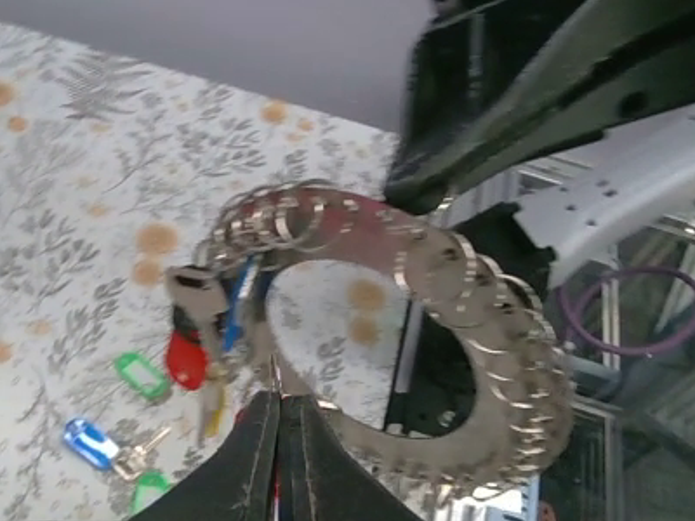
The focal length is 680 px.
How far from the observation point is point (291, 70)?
2.678 ft

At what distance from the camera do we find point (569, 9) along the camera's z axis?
224 millimetres

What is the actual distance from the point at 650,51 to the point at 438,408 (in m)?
0.402

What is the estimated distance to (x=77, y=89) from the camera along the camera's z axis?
73.4 cm

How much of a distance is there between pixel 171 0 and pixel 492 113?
67.6cm

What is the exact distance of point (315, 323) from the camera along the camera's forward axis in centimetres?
60.7

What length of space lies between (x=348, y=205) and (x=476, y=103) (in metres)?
0.050

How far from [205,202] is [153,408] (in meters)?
0.230

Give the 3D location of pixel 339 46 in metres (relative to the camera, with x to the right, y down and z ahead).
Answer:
(-0.010, -0.240, 0.784)

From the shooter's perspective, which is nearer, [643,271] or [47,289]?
[47,289]

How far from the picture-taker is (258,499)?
83 millimetres

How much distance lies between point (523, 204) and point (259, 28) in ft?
1.355

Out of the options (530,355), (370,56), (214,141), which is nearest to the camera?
(530,355)

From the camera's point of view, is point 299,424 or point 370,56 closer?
point 299,424

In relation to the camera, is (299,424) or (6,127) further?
(6,127)

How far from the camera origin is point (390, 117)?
2.760ft

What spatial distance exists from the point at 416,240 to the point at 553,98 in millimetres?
59

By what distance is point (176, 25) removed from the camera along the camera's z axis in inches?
31.50

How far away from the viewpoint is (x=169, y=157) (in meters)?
0.699

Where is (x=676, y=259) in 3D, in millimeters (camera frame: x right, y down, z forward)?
(381, 1, 816)

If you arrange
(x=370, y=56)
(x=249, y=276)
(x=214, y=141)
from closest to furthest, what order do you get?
(x=249, y=276) → (x=214, y=141) → (x=370, y=56)

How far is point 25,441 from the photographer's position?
0.481 m

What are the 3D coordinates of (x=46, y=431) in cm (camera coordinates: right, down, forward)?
(-23.1, 13.0, 49.0)
